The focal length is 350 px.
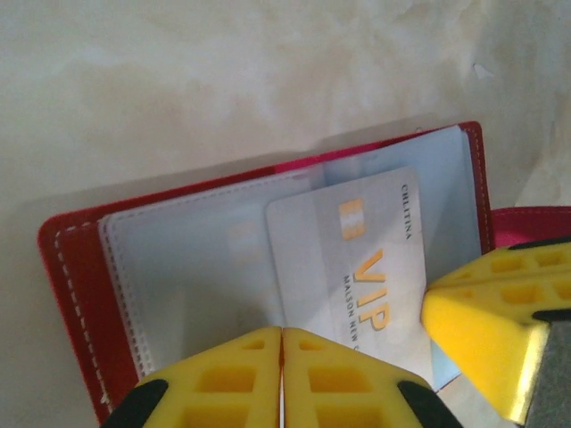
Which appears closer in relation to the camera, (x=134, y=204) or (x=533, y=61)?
(x=134, y=204)

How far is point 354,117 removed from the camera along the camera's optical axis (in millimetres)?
119

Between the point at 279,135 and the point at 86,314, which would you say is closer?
the point at 86,314

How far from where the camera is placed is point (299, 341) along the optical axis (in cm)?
8.1

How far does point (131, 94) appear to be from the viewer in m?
0.082

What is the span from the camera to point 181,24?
8.8cm

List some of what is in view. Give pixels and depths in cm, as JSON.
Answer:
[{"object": "silver VIP credit card", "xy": [357, 267], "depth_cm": 10.6}]

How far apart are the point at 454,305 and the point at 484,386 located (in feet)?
0.079

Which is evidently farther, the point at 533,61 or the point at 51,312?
the point at 533,61

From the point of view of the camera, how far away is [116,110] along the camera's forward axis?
8.1 cm

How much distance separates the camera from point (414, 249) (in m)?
0.118

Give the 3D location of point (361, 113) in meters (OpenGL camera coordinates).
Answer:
(0.028, 0.035, -0.120)

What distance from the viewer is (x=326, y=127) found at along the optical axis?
0.113 m

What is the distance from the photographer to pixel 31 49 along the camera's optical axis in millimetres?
72

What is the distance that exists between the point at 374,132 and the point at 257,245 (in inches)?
2.49

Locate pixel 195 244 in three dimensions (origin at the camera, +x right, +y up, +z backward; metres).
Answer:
(-0.020, -0.007, -0.083)

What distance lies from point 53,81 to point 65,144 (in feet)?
0.043

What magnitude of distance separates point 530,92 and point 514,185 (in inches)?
2.01
